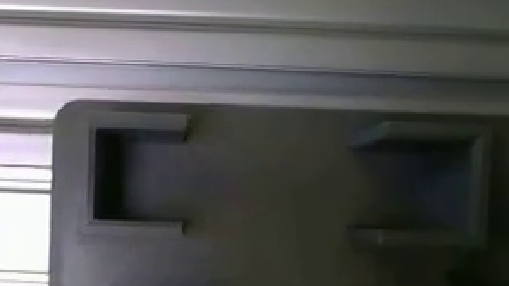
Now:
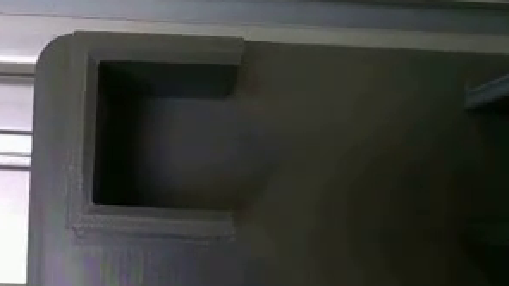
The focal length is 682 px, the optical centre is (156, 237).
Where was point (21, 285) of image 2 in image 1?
[46, 273]
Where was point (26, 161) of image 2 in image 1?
[47, 186]
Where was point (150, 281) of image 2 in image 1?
[133, 268]
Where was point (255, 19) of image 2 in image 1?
[204, 87]
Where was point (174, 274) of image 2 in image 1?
[149, 263]
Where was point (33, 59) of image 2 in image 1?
[51, 116]
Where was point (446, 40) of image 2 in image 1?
[336, 99]
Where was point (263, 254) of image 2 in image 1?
[210, 248]
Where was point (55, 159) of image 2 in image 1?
[68, 185]
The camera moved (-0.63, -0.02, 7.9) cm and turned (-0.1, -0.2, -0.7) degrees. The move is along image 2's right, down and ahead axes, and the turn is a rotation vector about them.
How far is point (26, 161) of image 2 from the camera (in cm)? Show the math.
Match in image 1: (47, 186)
Lens distortion: small
Corrected for the turn = (47, 186) rotated by (0.1, 0.2, 0.7) degrees = (50, 184)
Shift in x = 50 - 26 = 24 px
Pixels from centre = 50 - 156 = -106 px
Depth = (focal length · move right - pixels from centre · move ahead) / shift = (682 · (-0.63) - (-106) · 7.9) / 24 = (-429.66 - (-837.4)) / 24 = 407.74 / 24 = 17.0 cm
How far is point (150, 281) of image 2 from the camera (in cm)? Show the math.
Match in image 1: (133, 268)
Lens distortion: small
Corrected for the turn = (133, 268) rotated by (0.1, 0.2, 0.7) degrees = (135, 267)
Shift in x = 135 - 150 = -15 px
Pixels from centre = 135 - 156 = -21 px
Depth = (focal length · move right - pixels from centre · move ahead) / shift = (682 · (-0.63) - (-21) · 7.9) / (-15) = (-429.66 - (-165.9)) / (-15) = -263.76 / (-15) = 17.6 cm
